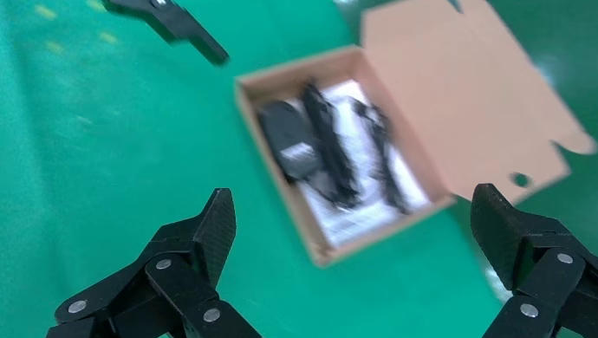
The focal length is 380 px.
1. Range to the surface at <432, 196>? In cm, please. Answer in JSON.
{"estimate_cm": 49.5}
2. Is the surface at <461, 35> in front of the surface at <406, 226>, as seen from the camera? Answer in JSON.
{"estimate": false}
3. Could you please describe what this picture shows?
An open cardboard box holding a dark device and black cables sits on a green surface, with black gripper fingers at the edges of the view.
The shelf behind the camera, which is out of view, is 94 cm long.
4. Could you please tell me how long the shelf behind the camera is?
94 cm
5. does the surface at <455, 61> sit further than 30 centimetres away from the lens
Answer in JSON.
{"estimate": true}
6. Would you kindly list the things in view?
Open cardboard box, dark device, black cables, white paper, black gripper parts
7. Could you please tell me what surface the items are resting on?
A green surface
